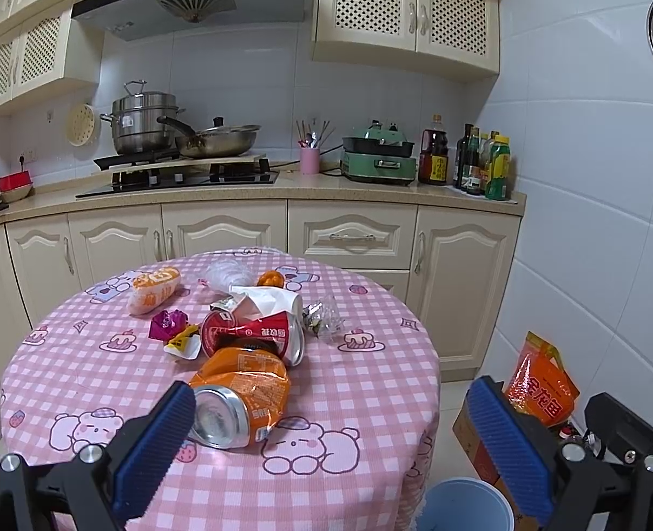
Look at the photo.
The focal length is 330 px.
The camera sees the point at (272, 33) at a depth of 1.254 meters.
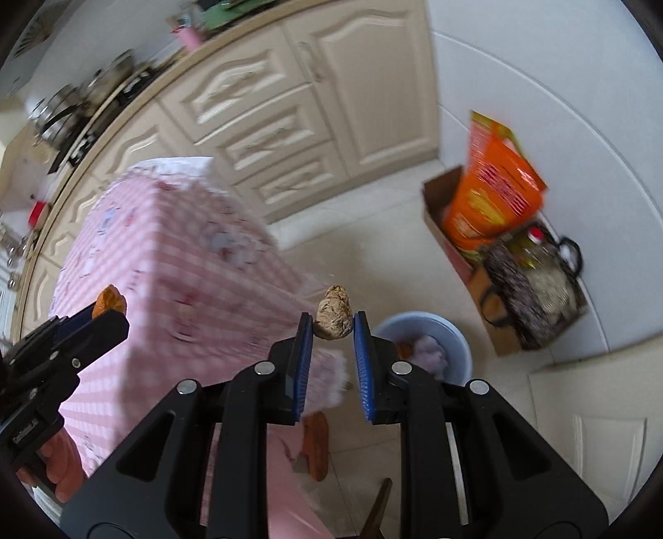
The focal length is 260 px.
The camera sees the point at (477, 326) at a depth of 0.698 meters.
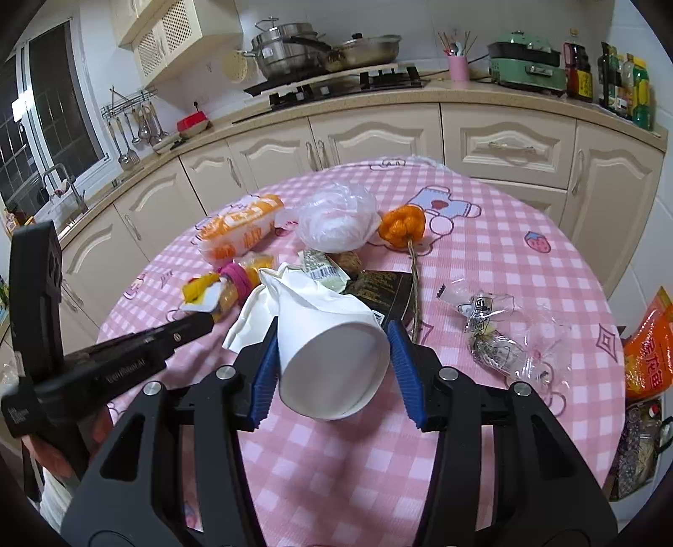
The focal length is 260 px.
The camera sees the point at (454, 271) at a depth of 0.197 meters.
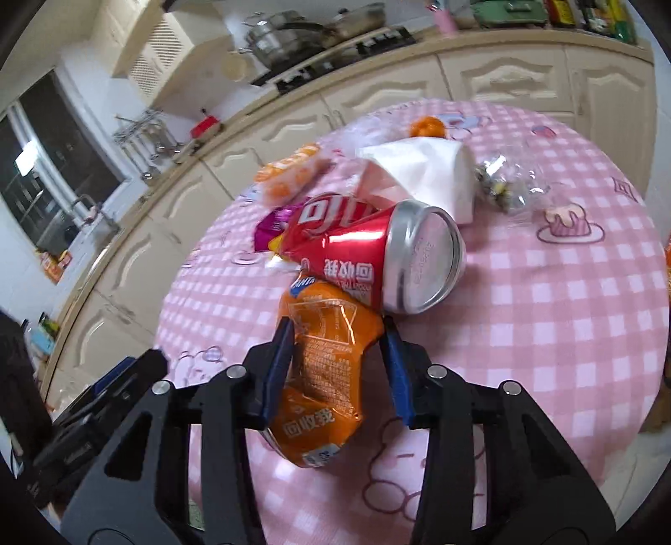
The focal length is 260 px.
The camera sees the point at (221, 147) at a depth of 1.085 meters.
